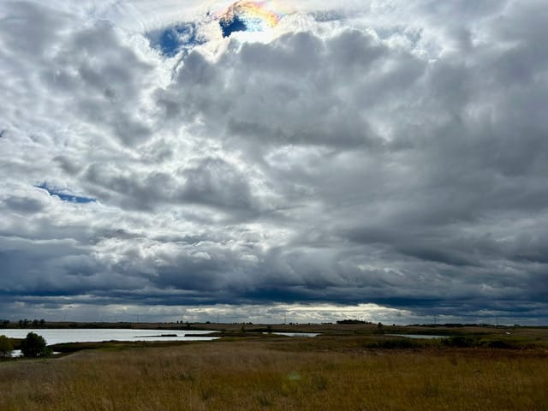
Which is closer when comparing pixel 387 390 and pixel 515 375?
pixel 387 390

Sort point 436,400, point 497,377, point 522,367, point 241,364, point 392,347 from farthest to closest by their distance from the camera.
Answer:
1. point 392,347
2. point 241,364
3. point 522,367
4. point 497,377
5. point 436,400

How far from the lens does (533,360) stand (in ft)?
91.0

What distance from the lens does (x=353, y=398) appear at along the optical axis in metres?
14.1

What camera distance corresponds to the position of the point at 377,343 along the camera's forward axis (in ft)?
177

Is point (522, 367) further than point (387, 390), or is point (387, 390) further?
point (522, 367)

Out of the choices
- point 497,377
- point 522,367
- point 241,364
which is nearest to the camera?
point 497,377

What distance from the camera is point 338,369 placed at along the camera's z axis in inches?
982

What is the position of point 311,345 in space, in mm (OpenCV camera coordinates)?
(4683, 17602, 56188)

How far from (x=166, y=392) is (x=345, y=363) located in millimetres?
14272

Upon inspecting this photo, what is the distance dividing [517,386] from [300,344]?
45.3 meters

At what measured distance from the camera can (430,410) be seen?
1195cm

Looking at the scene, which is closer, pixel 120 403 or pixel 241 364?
pixel 120 403

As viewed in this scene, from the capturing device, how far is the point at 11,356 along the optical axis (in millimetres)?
74938

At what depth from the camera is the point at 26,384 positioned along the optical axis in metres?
20.7

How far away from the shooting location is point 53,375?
25.0 meters

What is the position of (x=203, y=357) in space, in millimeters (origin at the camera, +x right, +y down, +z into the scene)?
(-5409, 11638, 34219)

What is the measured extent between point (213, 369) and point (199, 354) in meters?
12.4

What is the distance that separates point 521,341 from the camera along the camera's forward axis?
6316 centimetres

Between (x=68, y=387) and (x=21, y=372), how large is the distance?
1368 cm

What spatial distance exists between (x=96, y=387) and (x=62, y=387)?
4.91 ft

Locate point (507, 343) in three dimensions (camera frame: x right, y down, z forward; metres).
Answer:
(25.16, 14.91, 48.19)

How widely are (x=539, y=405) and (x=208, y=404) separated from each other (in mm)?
9748
